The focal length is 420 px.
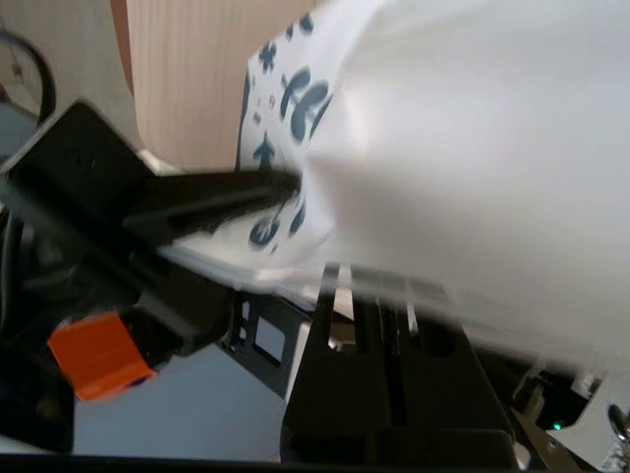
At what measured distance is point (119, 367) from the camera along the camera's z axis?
0.464 metres

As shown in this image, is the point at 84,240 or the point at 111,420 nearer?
the point at 84,240

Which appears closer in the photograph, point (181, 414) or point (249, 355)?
point (249, 355)

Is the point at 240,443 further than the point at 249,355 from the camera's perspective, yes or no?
Yes

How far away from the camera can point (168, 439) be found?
3.446 feet

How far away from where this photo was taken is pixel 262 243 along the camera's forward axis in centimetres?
15.5

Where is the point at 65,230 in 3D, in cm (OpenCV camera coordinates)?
(-9.5, -0.2, 16.5)

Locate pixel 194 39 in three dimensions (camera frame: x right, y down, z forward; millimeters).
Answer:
(-76, -125, 271)

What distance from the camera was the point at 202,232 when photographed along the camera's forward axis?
0.172 meters

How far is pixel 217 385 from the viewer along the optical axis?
3.691 ft

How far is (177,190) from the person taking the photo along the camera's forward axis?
0.568 ft

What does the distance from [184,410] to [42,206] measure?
1026 millimetres

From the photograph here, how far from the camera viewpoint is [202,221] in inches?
6.51

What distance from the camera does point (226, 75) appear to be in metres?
0.262

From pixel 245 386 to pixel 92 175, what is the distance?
1.149 metres

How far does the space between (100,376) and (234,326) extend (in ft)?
0.612

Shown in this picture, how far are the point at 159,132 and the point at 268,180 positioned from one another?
204 mm
